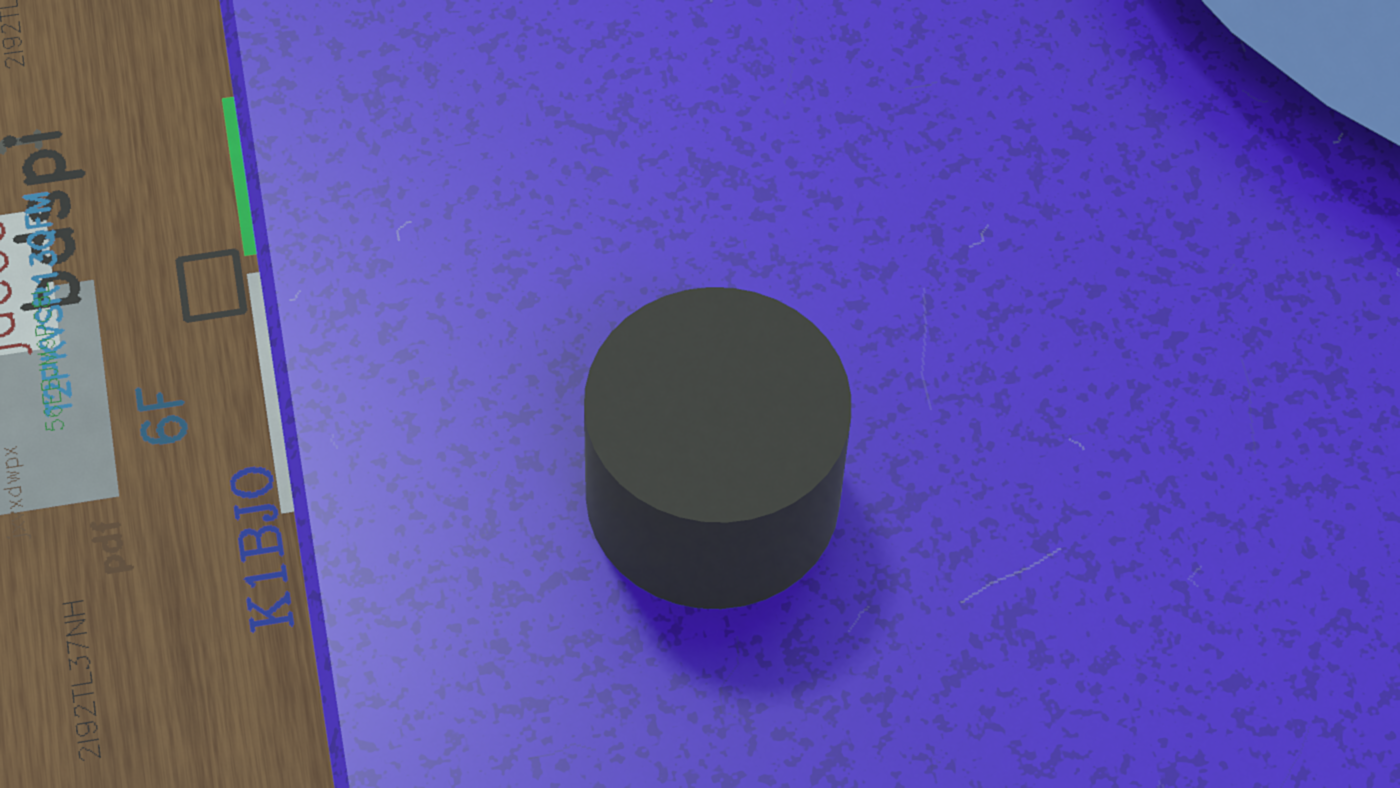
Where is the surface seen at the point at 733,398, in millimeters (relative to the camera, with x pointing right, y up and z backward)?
(4, -1, -430)

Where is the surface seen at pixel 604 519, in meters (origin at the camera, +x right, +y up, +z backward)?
(-0.013, -0.017, -0.439)

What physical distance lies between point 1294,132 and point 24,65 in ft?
3.994

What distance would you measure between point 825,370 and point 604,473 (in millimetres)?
33

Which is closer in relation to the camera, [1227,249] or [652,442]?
[652,442]

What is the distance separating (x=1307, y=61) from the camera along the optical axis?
47.3cm

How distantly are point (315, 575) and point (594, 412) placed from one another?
48 millimetres

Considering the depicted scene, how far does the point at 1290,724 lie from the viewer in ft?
1.438

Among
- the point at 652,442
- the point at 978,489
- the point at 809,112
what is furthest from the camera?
the point at 809,112

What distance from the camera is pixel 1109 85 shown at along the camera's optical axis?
48.7 centimetres

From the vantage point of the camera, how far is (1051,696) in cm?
44.0

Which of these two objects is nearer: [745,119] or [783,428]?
[783,428]

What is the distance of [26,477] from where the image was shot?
1510 millimetres

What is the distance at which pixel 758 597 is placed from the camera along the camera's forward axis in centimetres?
44.4

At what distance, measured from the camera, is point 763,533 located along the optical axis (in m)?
0.427

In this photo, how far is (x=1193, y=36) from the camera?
0.492 m
